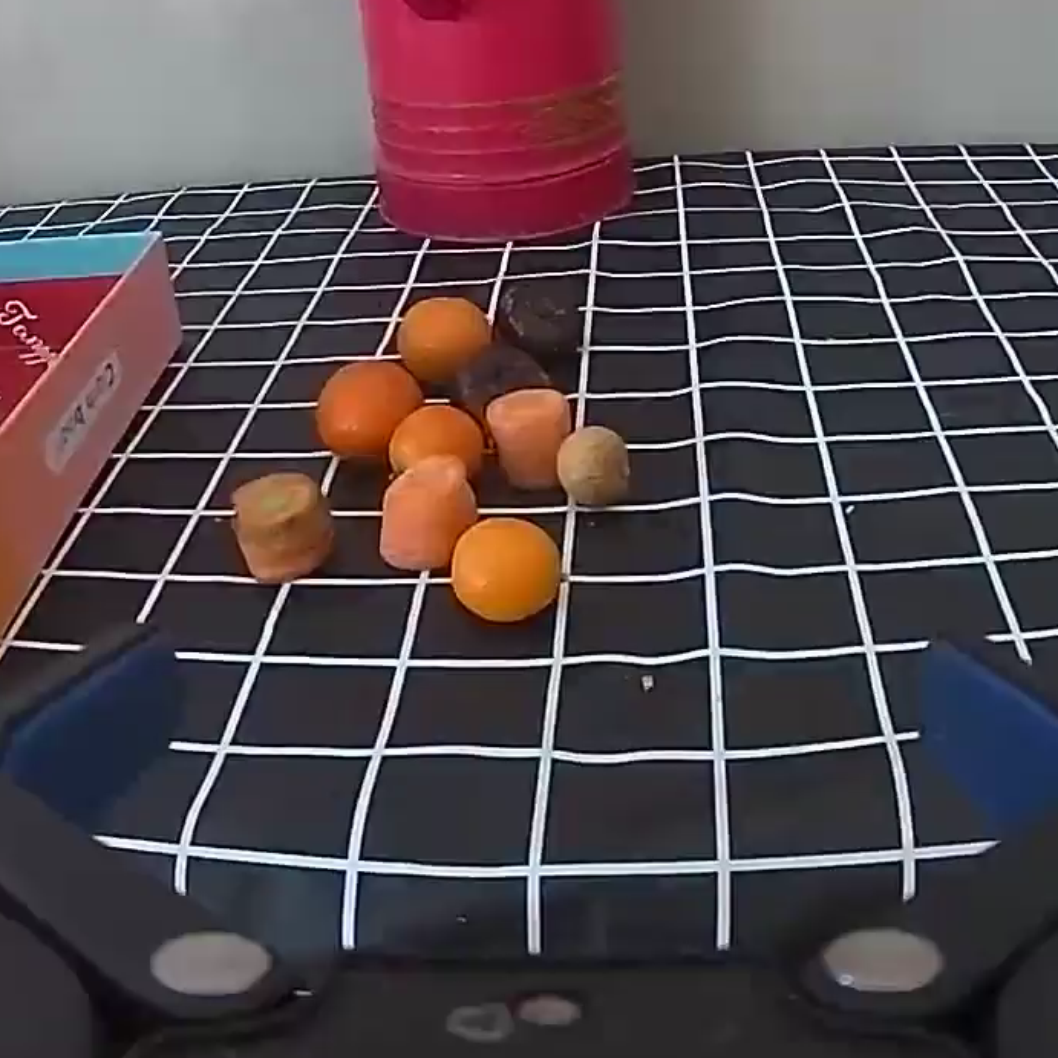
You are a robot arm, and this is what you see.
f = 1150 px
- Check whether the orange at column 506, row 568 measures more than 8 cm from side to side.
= no
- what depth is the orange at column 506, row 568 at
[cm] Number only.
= 32.7
